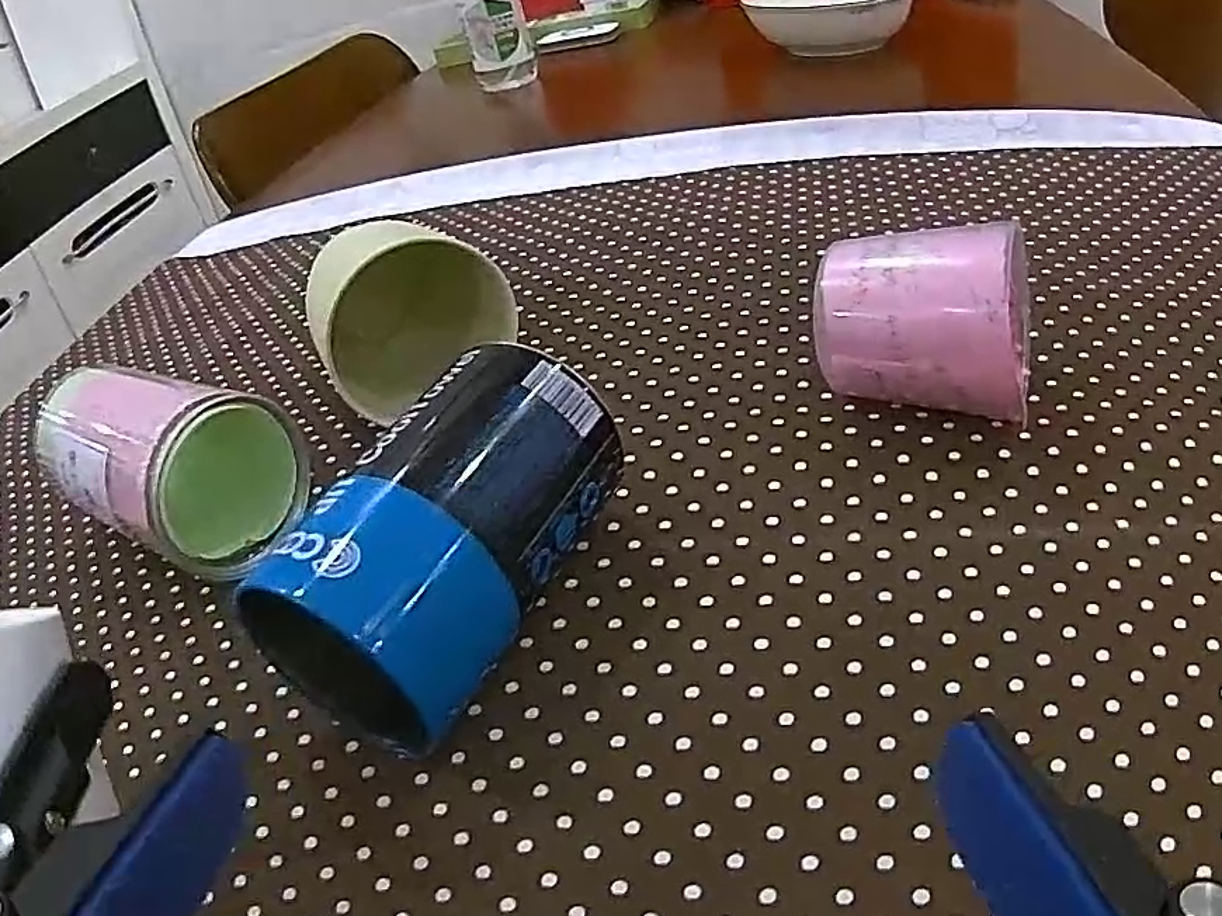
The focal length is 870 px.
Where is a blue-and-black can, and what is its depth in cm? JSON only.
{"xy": [409, 576], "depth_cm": 20.5}
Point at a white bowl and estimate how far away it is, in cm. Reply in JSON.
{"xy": [822, 18], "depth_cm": 66.5}
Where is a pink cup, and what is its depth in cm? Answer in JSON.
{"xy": [916, 316], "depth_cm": 25.7}
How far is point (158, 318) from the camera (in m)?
0.56
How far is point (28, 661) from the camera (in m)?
0.16
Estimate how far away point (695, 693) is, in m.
0.23
